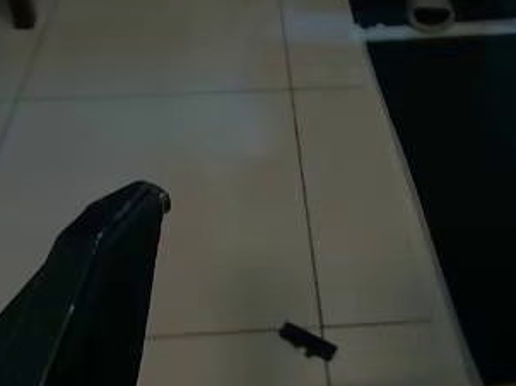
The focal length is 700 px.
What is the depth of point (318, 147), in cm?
117.9
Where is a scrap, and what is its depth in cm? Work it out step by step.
Position in the image: (306, 340)
Opposite edges: (279, 328), (333, 357)
Size in the image = √((333 - 279)² + (357 - 328)²) = 61 px
Physical size ≈ 7.9 cm
Distance = focal length × physical size / size in the image = 700 × 7.9 / 61 = 90.7 cm
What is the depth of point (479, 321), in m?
0.928
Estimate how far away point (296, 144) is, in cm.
118.5
